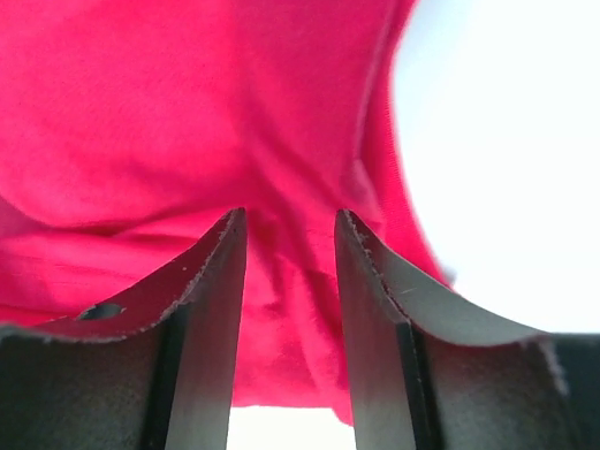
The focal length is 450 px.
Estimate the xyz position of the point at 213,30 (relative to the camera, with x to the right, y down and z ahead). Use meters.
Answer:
(-0.033, -0.074, 0.168)

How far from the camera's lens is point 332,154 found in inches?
6.89

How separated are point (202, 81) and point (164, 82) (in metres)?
0.017

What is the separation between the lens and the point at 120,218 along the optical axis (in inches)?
8.08

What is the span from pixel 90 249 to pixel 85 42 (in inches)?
3.76

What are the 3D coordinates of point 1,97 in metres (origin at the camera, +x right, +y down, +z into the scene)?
(-0.132, -0.056, 0.190)

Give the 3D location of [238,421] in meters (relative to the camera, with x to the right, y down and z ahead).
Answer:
(-0.036, 0.116, 0.259)

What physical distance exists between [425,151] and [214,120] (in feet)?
0.293

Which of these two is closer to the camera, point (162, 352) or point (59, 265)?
point (162, 352)

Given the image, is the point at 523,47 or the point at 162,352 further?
the point at 523,47

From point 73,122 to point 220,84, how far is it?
7.1 centimetres

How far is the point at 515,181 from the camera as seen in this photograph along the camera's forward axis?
7.49 inches

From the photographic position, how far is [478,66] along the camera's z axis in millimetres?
176

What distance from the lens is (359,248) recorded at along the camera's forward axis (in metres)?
0.110

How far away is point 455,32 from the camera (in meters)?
0.172

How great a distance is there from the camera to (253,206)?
19.2 centimetres

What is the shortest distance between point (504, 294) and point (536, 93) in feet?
0.301

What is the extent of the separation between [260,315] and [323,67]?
4.32 inches

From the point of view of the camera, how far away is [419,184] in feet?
0.643

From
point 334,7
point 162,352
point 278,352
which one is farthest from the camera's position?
point 278,352

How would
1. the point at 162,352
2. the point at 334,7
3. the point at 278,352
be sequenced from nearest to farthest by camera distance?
the point at 162,352, the point at 334,7, the point at 278,352

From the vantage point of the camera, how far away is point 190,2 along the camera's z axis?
0.541 feet
